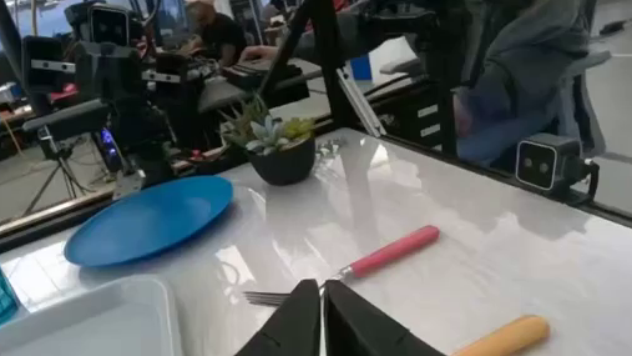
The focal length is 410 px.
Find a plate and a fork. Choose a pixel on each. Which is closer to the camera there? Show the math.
Plate: pixel (151, 221), depth: about 53.2 cm
Fork: pixel (362, 262), depth: about 32.9 cm
Depths: 32.9 < 53.2
Closer to the camera: fork
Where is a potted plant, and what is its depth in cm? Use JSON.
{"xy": [279, 140], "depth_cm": 54.7}
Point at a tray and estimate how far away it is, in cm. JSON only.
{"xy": [33, 354], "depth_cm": 34.1}
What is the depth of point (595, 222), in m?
0.312
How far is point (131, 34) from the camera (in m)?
0.503
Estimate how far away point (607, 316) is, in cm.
24.0
